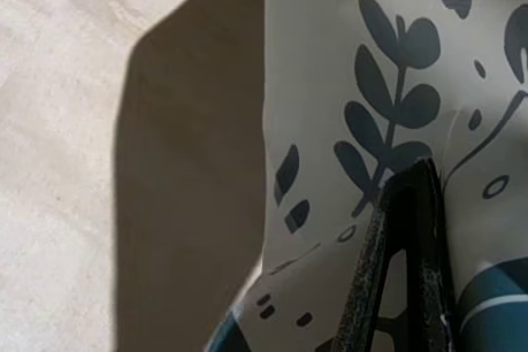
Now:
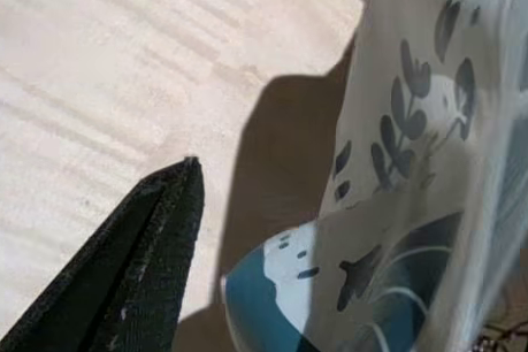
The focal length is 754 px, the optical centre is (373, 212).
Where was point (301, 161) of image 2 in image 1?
[178, 112]
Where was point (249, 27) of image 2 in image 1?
out of view
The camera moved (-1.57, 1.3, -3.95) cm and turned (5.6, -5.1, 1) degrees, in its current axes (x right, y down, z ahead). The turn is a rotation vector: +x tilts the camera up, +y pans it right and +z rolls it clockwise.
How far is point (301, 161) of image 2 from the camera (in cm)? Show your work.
In image 1: (178, 112)
Lens distortion: small
Corrected for the turn = (178, 112) rotated by (-5.6, 5.1, -1) degrees = (248, 190)
Parallax in x = 248 - 301 = -53 px
Pixels from centre = 248 - 373 = -125 px
Depth = (focal length · move right - pixels from centre · move ahead) / parallax = (754 · (-1.57) - (-125) · (-3.95)) / (-53) = (-1183.78 - 493.75) / (-53) = -1677.53 / (-53) = 31.7 cm
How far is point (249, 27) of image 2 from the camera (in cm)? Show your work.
In image 1: out of view, so can't triangulate
Depth by eye ≈ 32.1 cm
